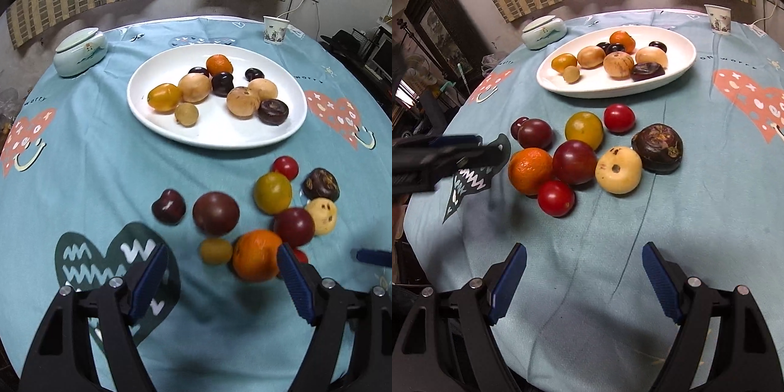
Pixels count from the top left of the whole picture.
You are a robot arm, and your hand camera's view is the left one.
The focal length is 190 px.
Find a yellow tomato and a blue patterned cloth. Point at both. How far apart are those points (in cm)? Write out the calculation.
Yellow tomato: at (273, 193), depth ≈ 16.8 cm
Blue patterned cloth: at (98, 172), depth ≈ 17.9 cm
Difference across the image ≈ 18.6 cm
Depth difference = 17.9 - 16.8 = 1.1 cm
Straight-line distance = sqrt(difference across the image^2 + depth difference^2) = sqrt(18.6^2 + 1.1^2) = 18.6 cm
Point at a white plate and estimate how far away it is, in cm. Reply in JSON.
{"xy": [215, 135], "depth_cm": 21.5}
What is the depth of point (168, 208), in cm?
15.9
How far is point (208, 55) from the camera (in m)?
0.272
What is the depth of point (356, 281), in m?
0.170
